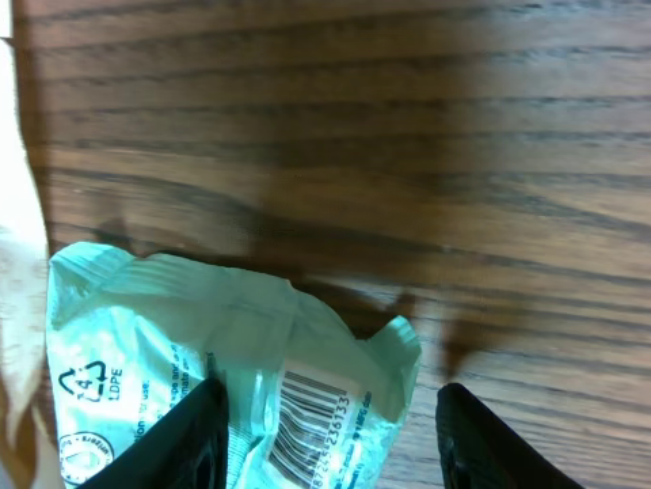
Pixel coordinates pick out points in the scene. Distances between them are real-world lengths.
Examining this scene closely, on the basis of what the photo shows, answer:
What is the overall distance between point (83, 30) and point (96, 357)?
6.3cm

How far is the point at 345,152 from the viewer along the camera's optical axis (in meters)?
0.085

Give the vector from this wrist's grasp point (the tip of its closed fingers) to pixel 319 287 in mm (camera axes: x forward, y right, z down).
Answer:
(2, -6, -25)

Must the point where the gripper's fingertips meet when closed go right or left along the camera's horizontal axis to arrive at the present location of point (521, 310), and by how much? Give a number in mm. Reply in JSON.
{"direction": "right", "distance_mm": 37}

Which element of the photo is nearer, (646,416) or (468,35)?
(468,35)

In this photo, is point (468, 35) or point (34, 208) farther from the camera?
point (34, 208)

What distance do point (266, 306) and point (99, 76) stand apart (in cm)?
5.6

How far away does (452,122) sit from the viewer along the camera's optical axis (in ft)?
0.260

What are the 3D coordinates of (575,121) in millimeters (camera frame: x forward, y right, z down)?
(75, 44, -22)

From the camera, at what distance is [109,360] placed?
0.089m

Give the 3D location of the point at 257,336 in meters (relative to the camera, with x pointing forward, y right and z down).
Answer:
(0.087, -0.013, 0.018)

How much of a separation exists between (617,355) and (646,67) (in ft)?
0.190

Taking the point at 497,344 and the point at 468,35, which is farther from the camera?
the point at 497,344

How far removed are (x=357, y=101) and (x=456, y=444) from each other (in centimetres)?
6.6

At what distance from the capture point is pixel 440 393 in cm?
9.3

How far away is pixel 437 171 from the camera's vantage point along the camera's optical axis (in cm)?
8.3

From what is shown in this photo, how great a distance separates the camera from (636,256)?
8.2cm

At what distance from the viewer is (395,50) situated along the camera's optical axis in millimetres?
76

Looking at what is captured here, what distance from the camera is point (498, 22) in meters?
0.072

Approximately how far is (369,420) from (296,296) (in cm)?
2.9

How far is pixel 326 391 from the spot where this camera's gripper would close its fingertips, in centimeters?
1.4

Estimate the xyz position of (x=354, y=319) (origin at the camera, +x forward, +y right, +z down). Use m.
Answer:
(0.099, 0.007, 0.017)

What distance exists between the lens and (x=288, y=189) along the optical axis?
90 millimetres

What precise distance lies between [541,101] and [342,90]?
35 mm

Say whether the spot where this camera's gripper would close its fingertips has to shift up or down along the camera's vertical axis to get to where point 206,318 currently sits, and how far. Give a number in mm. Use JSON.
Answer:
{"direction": "up", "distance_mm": 20}
